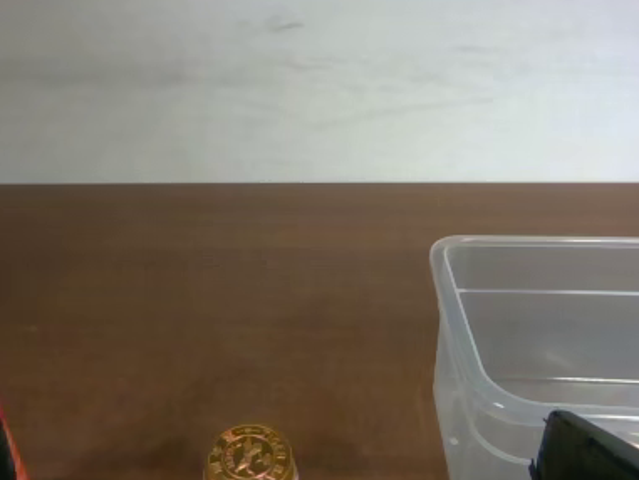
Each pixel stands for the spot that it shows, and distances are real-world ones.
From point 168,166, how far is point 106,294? 24 cm.
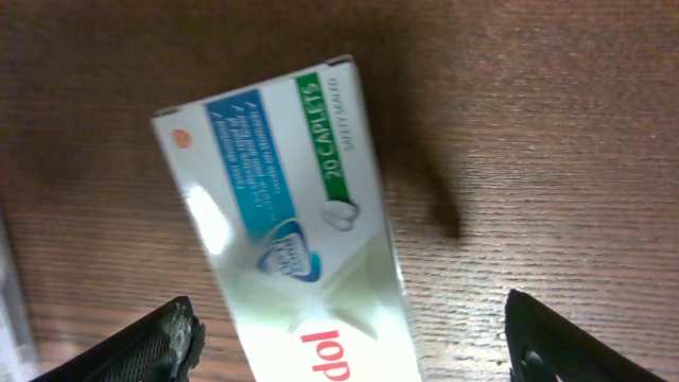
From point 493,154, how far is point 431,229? 3 cm.
